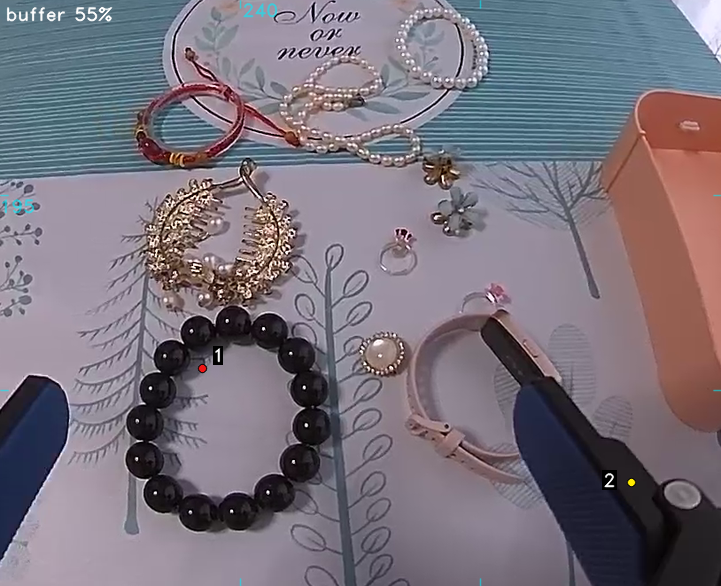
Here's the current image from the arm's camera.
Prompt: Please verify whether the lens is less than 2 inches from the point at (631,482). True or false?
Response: False

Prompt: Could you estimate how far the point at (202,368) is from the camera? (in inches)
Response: It's 8.9 inches away.

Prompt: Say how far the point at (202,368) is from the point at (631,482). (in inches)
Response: It comes to 7.3 inches.

